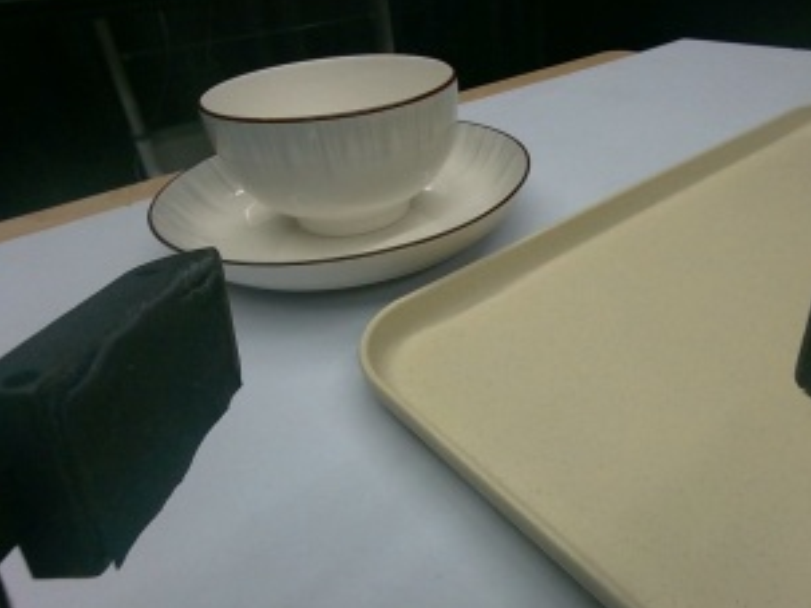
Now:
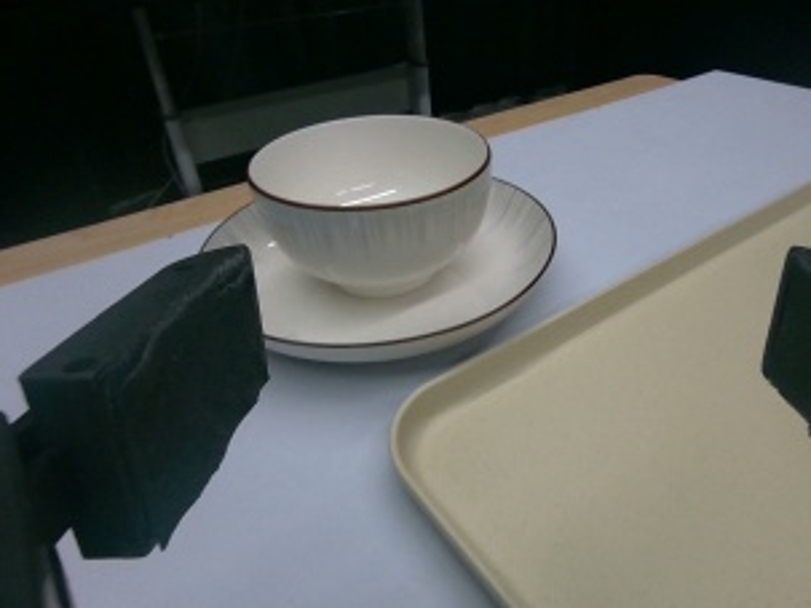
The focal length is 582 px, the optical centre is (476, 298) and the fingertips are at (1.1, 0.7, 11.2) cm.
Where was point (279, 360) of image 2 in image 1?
[245, 294]
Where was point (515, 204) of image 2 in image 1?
[486, 143]
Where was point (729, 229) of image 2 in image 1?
[708, 154]
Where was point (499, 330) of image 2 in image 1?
[474, 250]
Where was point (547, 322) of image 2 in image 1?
[526, 240]
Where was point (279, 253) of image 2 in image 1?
[243, 197]
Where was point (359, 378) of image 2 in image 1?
[328, 307]
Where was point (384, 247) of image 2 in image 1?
[346, 162]
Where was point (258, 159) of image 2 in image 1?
[215, 92]
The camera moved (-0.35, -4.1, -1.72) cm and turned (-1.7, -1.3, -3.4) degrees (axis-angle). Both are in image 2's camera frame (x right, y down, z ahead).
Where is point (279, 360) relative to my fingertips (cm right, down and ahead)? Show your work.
Match in image 1: (245, 294)
Lens distortion: small
With the camera's turn undone = (245, 294) rotated by (1.7, 1.3, 3.4) degrees = (261, 264)
Disparity in y = 264 - 360 = -96 px
Pixels from centre = 264 - 298 = -34 px
Depth = (focal length × move down - pixels from centre × move ahead) / disparity = (582 × (-4.1) - (-34) × (-1.72)) / (-96) = (-2386.2 - 58.48) / (-96) = -2444.68 / (-96) = 25.5 cm
Right of the camera = (x - centre x) × depth / focal length = (279 - 476) × 25.5 / 582 = -8.6 cm
Down from the camera = (y - centre y) × depth / focal length = (360 - 298) × 25.5 / 582 = 2.7 cm
Offset = (right, down, depth) - fingertips = (-8.6, 2.7, 25.5) - (1.1, 0.7, 11.2) = (-9.7, 2.0, 14.3) cm
If I closed now, would that point be between the fingertips? no
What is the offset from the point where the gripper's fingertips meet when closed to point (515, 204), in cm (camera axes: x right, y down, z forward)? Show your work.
Match in image 1: (486, 143)
Lens distortion: small
With the camera's turn undone = (486, 143) rotated by (1.7, 1.3, 3.4) degrees = (509, 125)
Disparity in y = 125 - 204 = -79 px
Pixels from centre = 125 - 298 = -173 px
Depth = (focal length × move down - pixels from centre × move ahead) / disparity = (582 × (-4.1) - (-173) × (-1.72)) / (-79) = (-2386.2 - 297.56) / (-79) = -2683.76 / (-79) = 34.0 cm
Right of the camera = (x - centre x) × depth / focal length = (515 - 476) × 34.0 / 582 = 2.3 cm
Down from the camera = (y - centre y) × depth / focal length = (204 - 298) × 34.0 / 582 = -5.5 cm
Offset = (right, down, depth) - fingertips = (2.3, -5.5, 34.0) - (1.1, 0.7, 11.2) = (1.2, -6.2, 22.8) cm
If I closed now, would that point be between the fingertips? no
